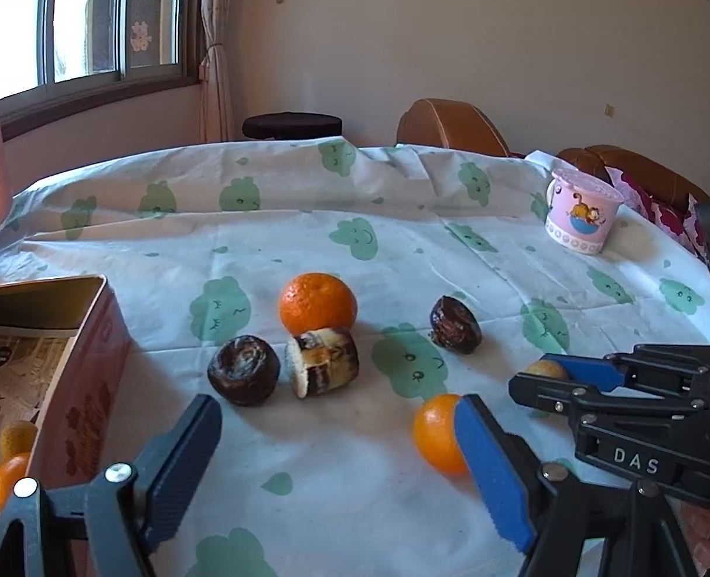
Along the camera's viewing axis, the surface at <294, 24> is 1.916 metres out.
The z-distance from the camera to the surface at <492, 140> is 1.234 metres.
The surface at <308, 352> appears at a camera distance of 0.170 metres.
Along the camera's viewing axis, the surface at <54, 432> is 0.097 metres out.
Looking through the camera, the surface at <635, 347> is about 0.167 metres away.
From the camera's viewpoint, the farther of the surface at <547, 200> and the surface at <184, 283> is the surface at <547, 200>.
